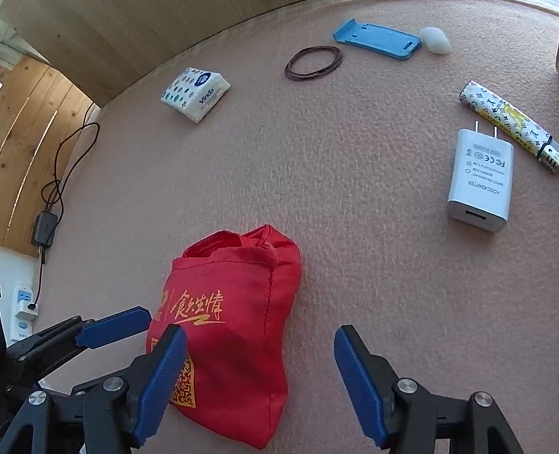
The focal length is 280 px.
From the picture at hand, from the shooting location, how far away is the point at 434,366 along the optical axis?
113 millimetres

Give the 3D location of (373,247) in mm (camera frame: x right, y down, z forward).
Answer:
(53, 10, 151)

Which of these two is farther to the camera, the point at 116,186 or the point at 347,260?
the point at 116,186

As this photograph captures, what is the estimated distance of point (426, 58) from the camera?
17.3 centimetres

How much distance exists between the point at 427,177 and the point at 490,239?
5.2 centimetres

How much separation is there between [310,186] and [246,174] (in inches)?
2.20

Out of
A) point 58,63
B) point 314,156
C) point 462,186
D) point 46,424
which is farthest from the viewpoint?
point 58,63

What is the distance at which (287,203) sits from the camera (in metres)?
0.19

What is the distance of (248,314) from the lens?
0.13 metres

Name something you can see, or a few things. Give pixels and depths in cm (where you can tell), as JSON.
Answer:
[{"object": "tissue pack", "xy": [195, 93], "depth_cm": 24.5}, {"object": "blue stand", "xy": [377, 39], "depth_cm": 19.5}, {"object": "white charger", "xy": [481, 179], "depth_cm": 11.2}, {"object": "red cloth bag", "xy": [230, 328], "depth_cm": 12.4}, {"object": "patterned lighter", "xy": [510, 124]}]

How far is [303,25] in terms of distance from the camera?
25.5cm

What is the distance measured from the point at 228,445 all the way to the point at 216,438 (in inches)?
0.42

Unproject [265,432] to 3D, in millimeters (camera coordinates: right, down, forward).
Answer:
(-6, 106, 116)

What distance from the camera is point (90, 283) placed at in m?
0.28

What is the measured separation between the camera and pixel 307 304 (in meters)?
0.16

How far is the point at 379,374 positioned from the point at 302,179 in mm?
136

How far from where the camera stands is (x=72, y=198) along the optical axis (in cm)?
40.5

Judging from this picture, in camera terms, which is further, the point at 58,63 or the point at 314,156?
the point at 58,63
